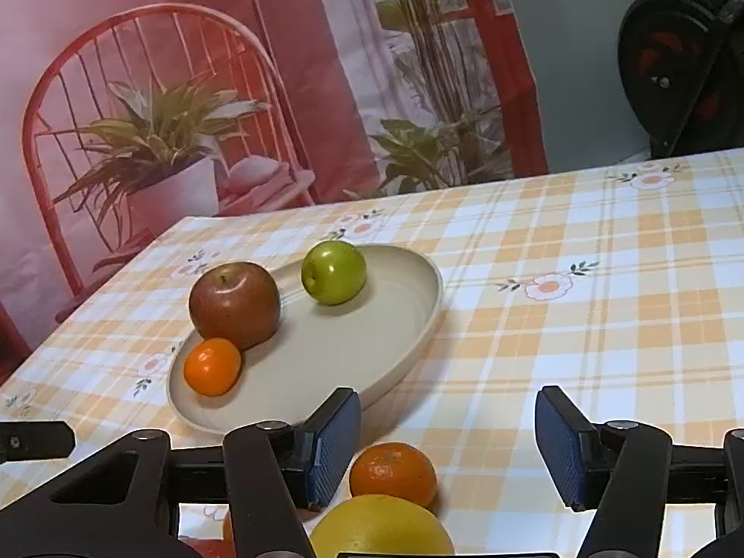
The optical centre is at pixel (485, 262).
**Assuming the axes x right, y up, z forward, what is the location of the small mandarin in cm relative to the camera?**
(-15.1, -6.4, 34.0)

